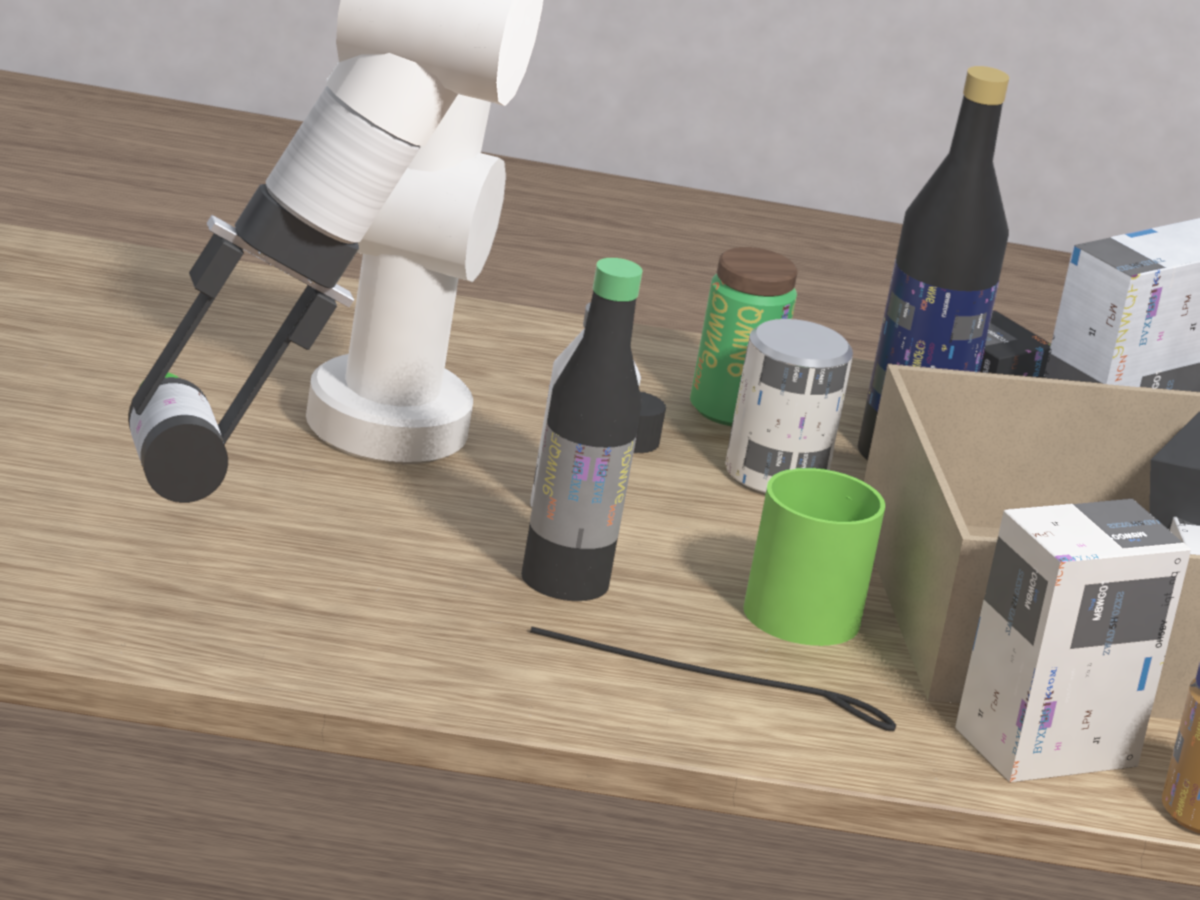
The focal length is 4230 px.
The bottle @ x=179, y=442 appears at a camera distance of 241 centimeters.
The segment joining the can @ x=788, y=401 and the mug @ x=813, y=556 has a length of 21 centimeters.
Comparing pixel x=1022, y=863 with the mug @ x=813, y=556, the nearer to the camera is the mug @ x=813, y=556.
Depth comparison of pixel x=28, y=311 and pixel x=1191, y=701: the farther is pixel x=28, y=311.
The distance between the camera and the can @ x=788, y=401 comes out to 297 centimeters.
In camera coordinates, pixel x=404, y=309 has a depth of 293 centimeters.
